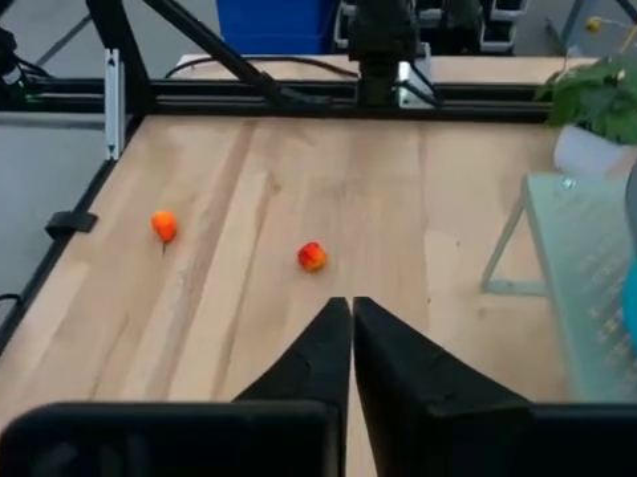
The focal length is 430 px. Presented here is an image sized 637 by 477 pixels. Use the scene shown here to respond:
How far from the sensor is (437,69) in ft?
2.32

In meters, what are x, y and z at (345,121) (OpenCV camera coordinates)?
(0.040, -0.174, 0.638)

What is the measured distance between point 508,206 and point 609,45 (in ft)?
7.88

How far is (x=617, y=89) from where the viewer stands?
459 millimetres

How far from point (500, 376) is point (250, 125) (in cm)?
47.1

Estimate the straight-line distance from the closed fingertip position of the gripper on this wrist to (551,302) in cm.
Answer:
20.9

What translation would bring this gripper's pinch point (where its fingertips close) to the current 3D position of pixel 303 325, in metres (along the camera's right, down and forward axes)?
(-0.023, 0.067, 0.314)

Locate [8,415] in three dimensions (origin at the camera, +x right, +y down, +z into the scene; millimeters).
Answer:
(-279, 159, 372)

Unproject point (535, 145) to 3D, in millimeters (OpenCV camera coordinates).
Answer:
(293, -127, 587)

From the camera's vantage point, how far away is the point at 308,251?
454mm

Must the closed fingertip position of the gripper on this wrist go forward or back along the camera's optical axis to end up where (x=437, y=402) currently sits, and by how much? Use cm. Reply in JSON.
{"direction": "back", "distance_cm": 5.1}

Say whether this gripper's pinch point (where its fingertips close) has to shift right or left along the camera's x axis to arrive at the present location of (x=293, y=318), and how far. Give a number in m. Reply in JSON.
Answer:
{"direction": "left", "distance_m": 0.032}

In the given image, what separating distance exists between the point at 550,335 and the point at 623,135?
0.757ft

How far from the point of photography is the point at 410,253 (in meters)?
0.48

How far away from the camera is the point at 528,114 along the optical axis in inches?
24.09

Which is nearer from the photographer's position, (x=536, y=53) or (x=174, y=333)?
(x=174, y=333)

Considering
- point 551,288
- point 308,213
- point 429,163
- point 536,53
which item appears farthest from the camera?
point 536,53

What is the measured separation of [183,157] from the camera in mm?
599

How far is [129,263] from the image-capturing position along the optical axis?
1.575 feet

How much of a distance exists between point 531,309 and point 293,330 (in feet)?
0.77

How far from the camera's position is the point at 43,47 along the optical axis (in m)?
2.65

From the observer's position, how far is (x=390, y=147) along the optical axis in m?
0.60

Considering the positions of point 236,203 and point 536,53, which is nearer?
point 236,203

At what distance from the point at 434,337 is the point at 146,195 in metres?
0.39

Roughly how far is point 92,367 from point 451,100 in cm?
57.7

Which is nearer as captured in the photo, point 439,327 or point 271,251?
point 439,327

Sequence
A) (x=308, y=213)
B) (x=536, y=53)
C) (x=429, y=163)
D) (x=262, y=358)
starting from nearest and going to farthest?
1. (x=262, y=358)
2. (x=308, y=213)
3. (x=429, y=163)
4. (x=536, y=53)
